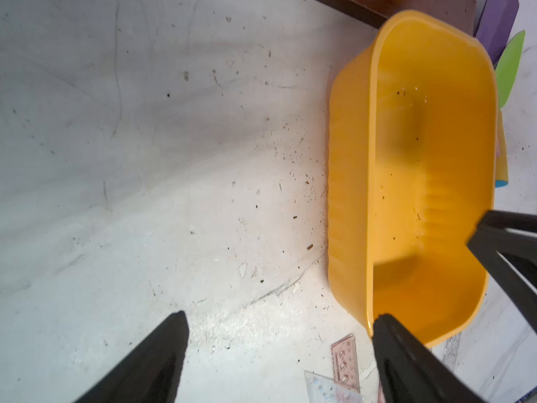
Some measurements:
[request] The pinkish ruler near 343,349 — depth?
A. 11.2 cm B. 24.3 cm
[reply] B
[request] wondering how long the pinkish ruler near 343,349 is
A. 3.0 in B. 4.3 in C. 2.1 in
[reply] C
